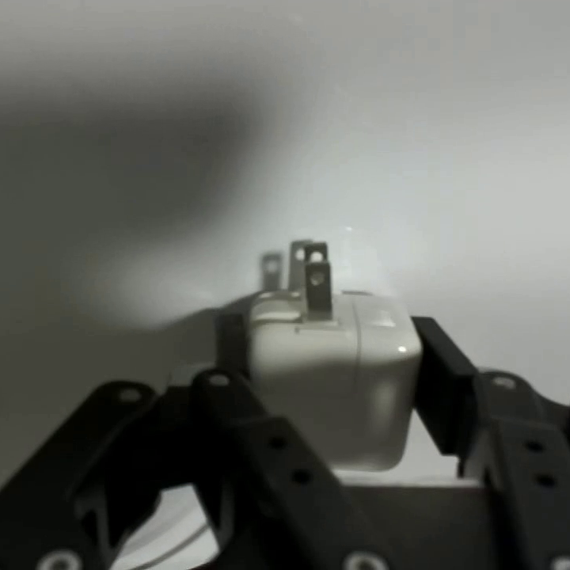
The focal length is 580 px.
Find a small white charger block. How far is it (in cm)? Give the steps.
Position in the image: (336, 345)
Endpoints: (266, 294), (409, 424)
Apparent span = sqrt((409 - 266)**2 + (424 - 294)**2) = 193 px
Physical span ~ 5.0 cm
Distance = focal length * physical span / apparent span = 580 * 5.0 / 193 = 15.0 cm
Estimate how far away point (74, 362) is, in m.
0.19
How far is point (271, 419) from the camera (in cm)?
10.4
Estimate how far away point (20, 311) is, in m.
0.17
